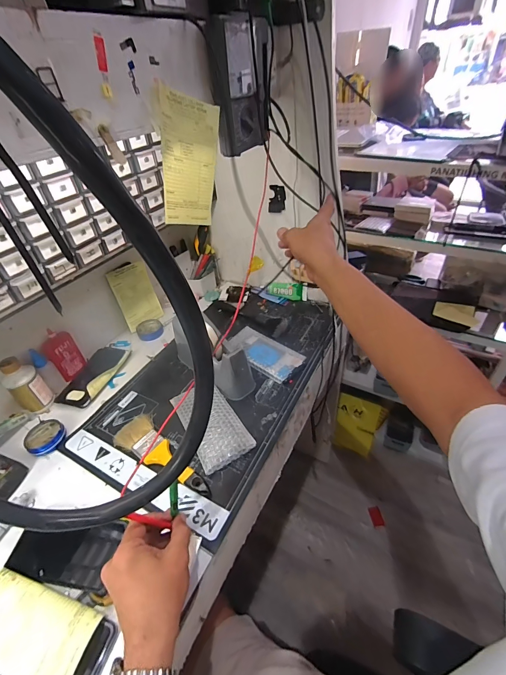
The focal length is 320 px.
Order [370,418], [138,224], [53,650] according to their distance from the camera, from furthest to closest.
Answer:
[370,418]
[53,650]
[138,224]

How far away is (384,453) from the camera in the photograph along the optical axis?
1267 mm

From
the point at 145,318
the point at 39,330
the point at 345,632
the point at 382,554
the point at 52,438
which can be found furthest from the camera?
the point at 382,554

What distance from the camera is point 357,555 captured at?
1050mm

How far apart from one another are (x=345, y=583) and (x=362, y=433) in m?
0.51

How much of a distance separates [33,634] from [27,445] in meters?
0.28

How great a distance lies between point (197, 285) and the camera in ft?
2.83

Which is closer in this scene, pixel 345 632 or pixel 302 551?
pixel 345 632

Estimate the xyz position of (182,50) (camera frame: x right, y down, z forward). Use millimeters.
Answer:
(-85, -349, 383)

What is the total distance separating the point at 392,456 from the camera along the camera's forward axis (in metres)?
1.25

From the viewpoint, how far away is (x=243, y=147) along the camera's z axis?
19.38 inches

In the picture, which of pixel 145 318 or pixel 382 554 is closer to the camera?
pixel 145 318

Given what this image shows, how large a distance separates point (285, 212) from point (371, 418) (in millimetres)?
945

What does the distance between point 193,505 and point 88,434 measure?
24.4 cm

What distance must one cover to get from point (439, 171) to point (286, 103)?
1.276 ft

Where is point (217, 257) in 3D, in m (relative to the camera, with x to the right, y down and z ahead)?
(-0.101, -0.228, 0.901)

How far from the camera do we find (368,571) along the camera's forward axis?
3.337 feet

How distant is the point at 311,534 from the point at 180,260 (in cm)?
101.4

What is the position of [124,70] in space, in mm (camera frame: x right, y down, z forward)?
(-134, -278, 329)

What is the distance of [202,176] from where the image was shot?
1.485 feet

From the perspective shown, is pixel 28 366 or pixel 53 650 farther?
pixel 28 366

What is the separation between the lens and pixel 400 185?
5.684 ft

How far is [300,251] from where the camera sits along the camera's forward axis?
47.1 centimetres
